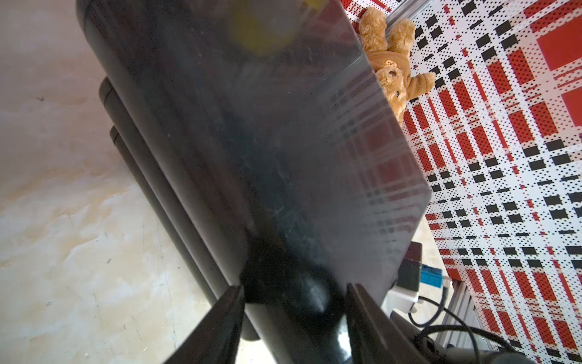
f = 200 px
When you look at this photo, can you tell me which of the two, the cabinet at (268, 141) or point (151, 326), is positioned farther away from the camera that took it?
point (151, 326)
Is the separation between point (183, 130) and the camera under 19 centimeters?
Yes
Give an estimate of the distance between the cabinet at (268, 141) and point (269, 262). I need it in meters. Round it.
0.05
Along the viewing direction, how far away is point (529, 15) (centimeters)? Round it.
42
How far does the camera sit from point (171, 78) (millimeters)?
92
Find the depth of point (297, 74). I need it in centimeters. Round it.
13
